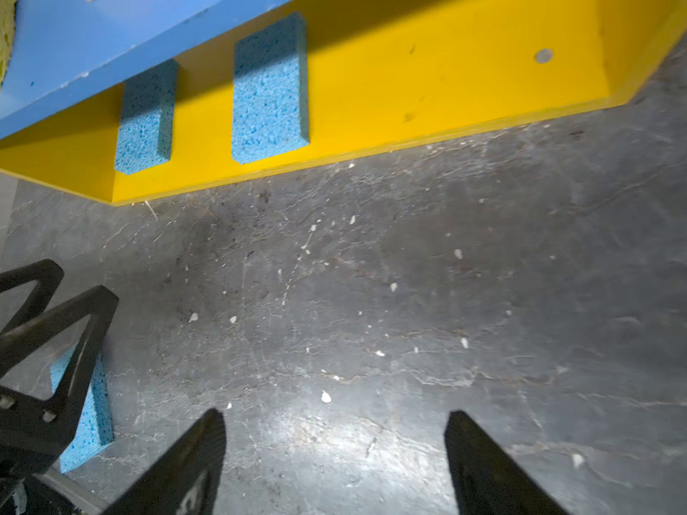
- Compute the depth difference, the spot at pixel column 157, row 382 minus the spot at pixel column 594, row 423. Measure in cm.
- roughly 13.4 centimetres
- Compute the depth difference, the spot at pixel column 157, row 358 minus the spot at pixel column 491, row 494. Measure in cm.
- roughly 23.4 centimetres
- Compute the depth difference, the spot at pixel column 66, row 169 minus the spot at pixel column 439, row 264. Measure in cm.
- roughly 10.3 centimetres
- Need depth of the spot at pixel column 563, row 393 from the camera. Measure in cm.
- roughly 17.2 centimetres
